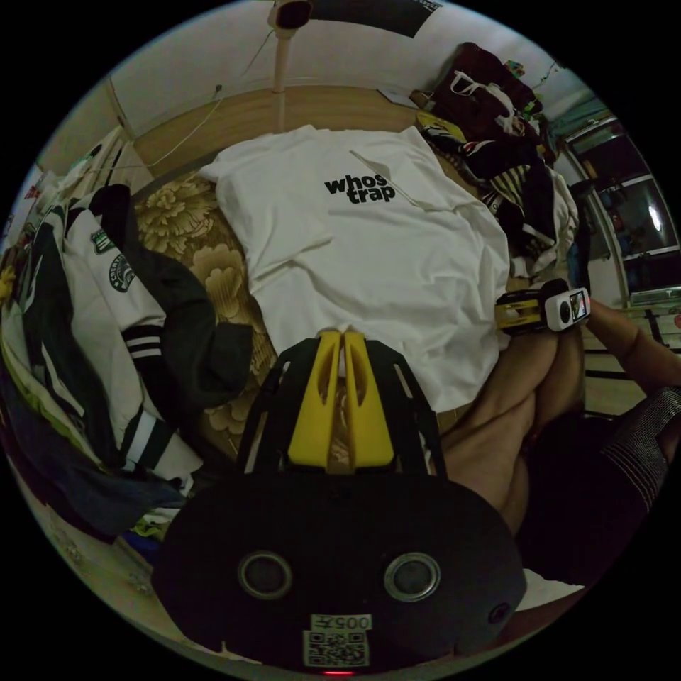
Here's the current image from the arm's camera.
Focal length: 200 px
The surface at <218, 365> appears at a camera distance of 25.4 centimetres.
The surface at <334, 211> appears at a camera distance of 32.6 centimetres.
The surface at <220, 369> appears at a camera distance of 25.4 centimetres.
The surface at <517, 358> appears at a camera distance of 38.8 centimetres.
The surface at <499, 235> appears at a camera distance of 36.9 centimetres.
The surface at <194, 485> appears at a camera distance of 25.6 centimetres.
